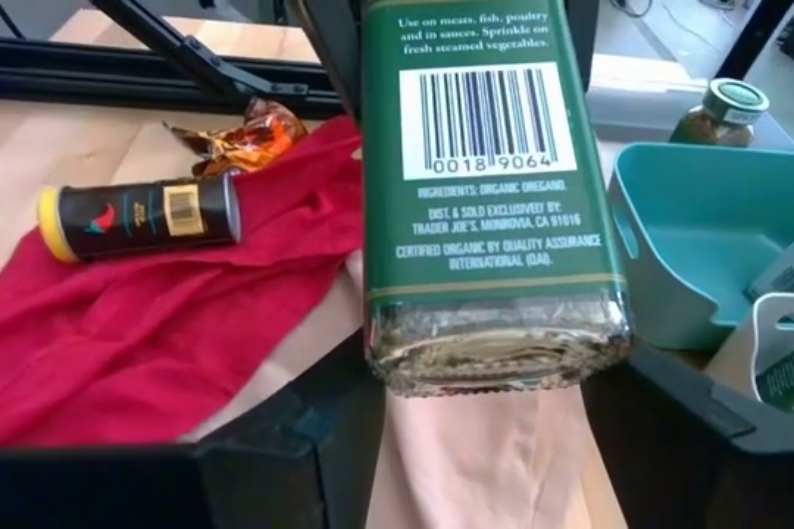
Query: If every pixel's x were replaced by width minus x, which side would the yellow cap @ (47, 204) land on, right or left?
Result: right
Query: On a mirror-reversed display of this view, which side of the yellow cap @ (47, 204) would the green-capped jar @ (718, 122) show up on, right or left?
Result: left
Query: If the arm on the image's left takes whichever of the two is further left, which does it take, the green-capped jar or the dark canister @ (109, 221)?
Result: the dark canister
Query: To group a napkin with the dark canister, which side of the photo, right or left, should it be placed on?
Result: left
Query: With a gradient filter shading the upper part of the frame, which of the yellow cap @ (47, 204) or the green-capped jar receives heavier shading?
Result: the green-capped jar
